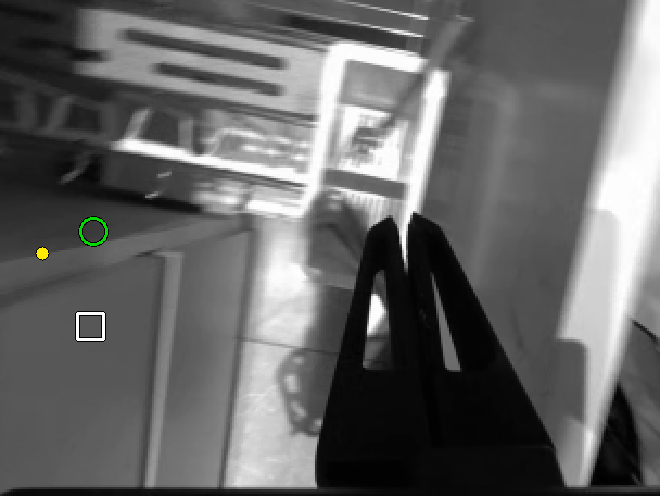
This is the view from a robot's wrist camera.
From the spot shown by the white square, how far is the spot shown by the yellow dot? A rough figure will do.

8cm

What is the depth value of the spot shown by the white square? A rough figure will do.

37cm

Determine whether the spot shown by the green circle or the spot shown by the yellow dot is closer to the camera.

the spot shown by the yellow dot

